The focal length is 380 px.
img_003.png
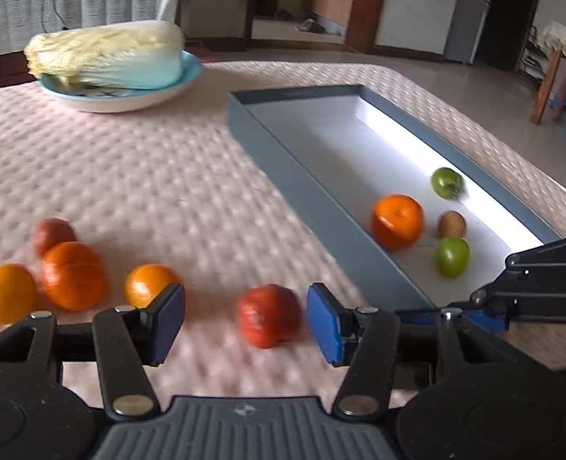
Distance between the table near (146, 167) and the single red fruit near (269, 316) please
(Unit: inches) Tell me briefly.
~7.5 inches
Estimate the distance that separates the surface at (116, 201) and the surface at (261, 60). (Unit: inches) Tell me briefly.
Approximately 81.7 inches.
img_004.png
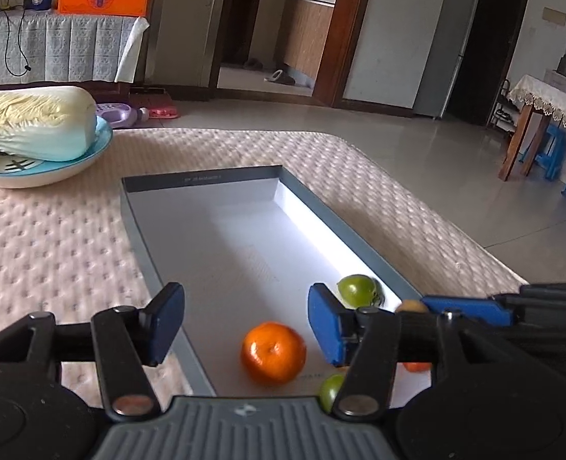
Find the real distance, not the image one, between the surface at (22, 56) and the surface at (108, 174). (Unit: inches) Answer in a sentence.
I get 54.3 inches.
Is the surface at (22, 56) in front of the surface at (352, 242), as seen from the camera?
No.
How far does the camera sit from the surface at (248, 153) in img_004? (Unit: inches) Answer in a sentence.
I'd estimate 20.3 inches.
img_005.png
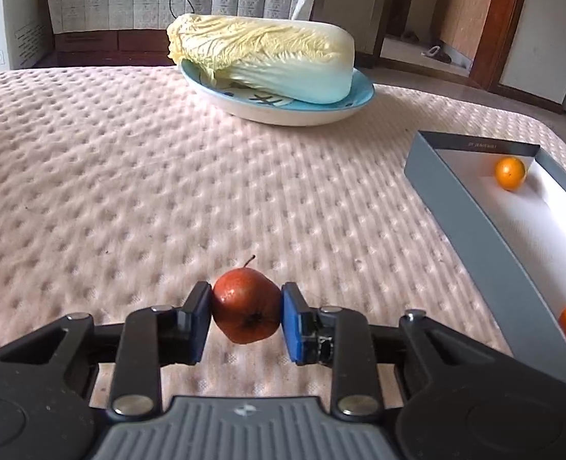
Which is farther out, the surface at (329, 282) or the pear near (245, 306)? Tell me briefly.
The surface at (329, 282), I'd say.
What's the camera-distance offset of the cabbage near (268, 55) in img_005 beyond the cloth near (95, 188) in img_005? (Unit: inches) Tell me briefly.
About 3.7 inches further away.
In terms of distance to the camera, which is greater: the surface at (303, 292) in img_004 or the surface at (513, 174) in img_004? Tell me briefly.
Farther: the surface at (513, 174) in img_004
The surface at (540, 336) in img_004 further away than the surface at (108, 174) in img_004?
No.
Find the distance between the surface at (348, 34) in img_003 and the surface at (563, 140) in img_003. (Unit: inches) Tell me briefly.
approx 72.3 inches
